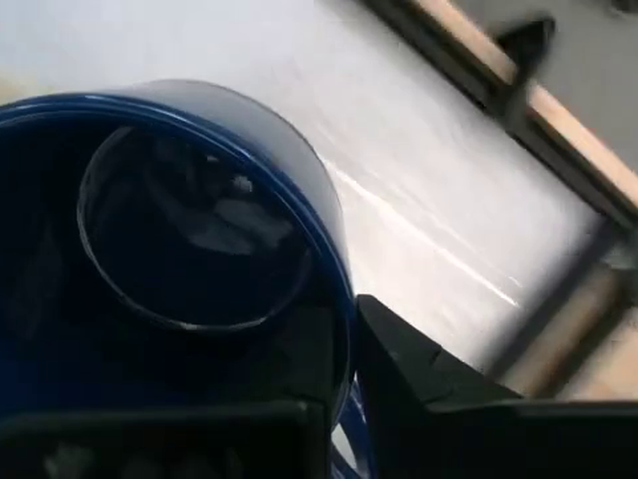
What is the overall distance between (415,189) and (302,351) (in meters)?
0.287

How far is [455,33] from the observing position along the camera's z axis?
1.040 ft

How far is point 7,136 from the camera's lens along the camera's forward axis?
0.293ft

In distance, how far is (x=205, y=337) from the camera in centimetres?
15.4

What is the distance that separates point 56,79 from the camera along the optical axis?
299mm

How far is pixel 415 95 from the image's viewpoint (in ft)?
1.086

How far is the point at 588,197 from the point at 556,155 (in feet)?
0.163

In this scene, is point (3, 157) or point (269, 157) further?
point (3, 157)

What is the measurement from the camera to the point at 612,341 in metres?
0.423

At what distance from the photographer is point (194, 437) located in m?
0.034

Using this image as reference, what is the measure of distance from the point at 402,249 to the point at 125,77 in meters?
0.243

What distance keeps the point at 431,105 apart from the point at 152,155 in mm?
250

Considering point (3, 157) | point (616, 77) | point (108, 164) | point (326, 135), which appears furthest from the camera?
point (616, 77)

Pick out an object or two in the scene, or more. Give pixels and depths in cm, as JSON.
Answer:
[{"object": "mug", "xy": [116, 266], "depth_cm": 14.9}]

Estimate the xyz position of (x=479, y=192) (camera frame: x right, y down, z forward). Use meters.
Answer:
(0.129, -0.038, 0.350)

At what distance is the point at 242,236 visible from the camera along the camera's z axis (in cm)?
15.3

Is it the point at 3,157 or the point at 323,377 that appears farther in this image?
the point at 3,157

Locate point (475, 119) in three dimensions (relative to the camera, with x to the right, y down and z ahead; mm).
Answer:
(122, -94, 339)
